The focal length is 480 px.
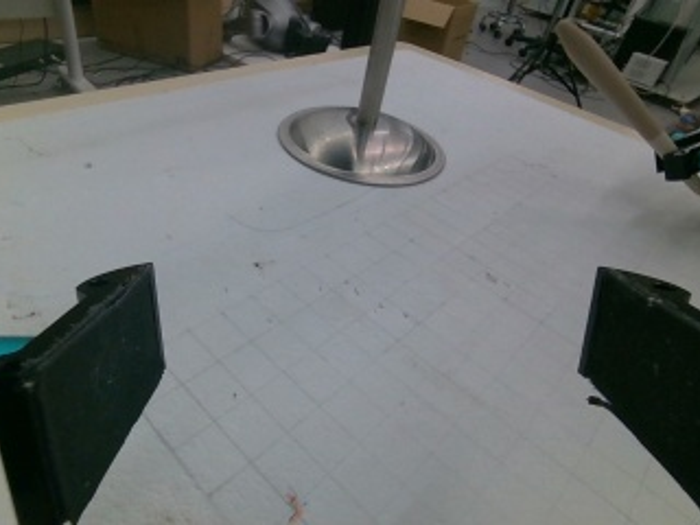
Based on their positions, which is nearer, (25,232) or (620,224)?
(25,232)

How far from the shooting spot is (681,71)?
131.70 inches

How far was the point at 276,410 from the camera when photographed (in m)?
0.21

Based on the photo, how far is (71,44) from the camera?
167.5 cm

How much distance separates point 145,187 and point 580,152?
431mm

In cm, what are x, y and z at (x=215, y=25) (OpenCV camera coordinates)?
(-63.0, -111.0, 217.8)

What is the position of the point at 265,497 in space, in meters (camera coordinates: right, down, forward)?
(-0.032, 0.089, 0.177)

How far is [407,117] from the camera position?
50.0cm

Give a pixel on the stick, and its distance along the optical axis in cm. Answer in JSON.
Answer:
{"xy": [615, 84], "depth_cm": 35.6}

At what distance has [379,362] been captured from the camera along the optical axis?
238 mm

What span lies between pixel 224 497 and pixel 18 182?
25.1cm

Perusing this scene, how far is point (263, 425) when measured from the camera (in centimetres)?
19.9

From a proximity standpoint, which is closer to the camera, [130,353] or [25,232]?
[130,353]

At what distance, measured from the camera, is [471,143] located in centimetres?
47.4

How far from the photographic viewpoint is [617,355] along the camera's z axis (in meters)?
0.09

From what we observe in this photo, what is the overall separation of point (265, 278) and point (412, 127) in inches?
10.06

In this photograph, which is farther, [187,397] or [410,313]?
[410,313]

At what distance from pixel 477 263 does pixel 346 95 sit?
28.4 centimetres
